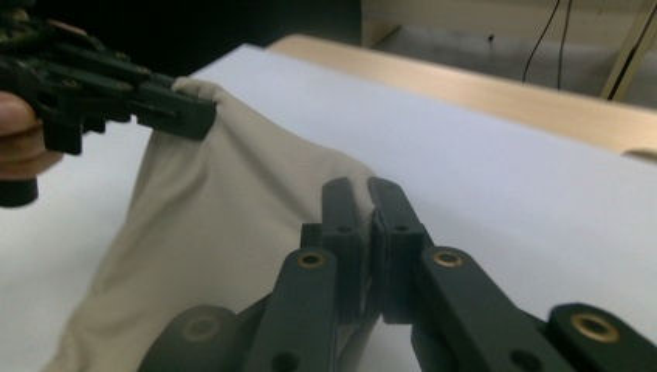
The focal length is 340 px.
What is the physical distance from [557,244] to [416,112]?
0.19 m

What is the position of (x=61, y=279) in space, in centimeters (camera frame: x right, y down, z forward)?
(-21.9, 7.7, 27.4)

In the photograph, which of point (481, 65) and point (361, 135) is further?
point (481, 65)

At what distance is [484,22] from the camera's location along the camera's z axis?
130.3 centimetres

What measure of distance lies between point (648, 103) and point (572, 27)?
43.8cm

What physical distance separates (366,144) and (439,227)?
0.386 ft

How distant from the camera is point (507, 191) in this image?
26.3 centimetres

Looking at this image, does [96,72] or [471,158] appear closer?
[96,72]

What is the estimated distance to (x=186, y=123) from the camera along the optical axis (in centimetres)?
18.6

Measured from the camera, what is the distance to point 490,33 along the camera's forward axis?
1318 mm

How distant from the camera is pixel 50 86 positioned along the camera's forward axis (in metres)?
0.16

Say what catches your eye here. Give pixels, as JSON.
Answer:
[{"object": "cloth", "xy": [225, 225]}]

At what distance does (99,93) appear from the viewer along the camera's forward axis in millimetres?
172

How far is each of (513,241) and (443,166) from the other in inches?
3.44

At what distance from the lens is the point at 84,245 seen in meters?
0.30

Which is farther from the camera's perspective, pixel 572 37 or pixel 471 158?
pixel 572 37

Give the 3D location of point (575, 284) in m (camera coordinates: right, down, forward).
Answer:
(0.152, 0.061, 0.205)

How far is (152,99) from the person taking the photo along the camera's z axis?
181mm
